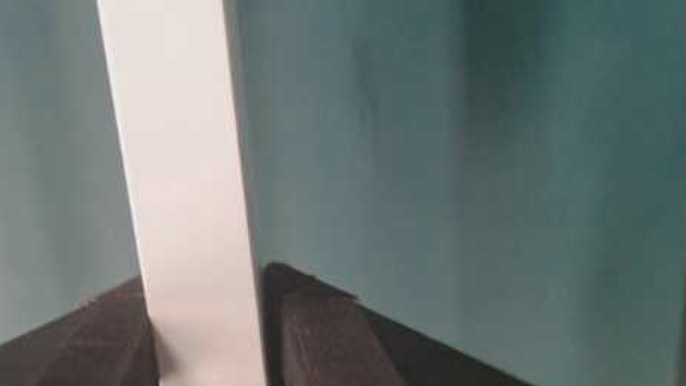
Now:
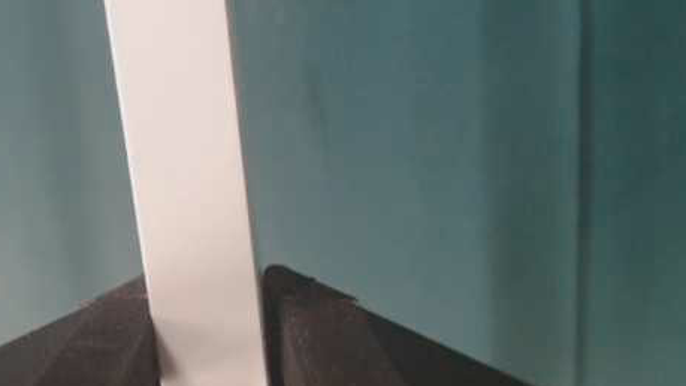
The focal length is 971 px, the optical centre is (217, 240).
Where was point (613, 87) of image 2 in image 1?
out of view
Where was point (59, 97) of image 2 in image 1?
[45, 70]
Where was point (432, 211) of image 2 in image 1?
[512, 222]
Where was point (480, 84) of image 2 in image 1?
[586, 66]
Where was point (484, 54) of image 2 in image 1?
[595, 28]
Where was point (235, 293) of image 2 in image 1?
moved
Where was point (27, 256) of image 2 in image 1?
[10, 260]
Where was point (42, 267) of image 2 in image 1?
[28, 272]
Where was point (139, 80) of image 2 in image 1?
moved
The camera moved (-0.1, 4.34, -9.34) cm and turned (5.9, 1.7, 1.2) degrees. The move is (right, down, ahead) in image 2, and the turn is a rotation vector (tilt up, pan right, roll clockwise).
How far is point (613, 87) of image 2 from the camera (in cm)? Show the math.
In image 1: out of view, so can't triangulate
Depth ≈ 43.8 cm
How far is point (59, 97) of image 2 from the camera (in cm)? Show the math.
In image 1: (45, 70)
Lens distortion: small
Corrected for the turn = (45, 70) rotated by (-5.9, -1.7, -1.2) degrees = (15, 175)
Disparity in y = 175 - 97 = 78 px
Pixels from centre = 175 - 240 = -65 px
Depth = (focal length * move down - pixels from centre * move ahead) / disparity = (971 * 4.34 - (-65) * (-9.34)) / 78 = (4214.14 - 607.1) / 78 = 3607.04 / 78 = 46.2 cm
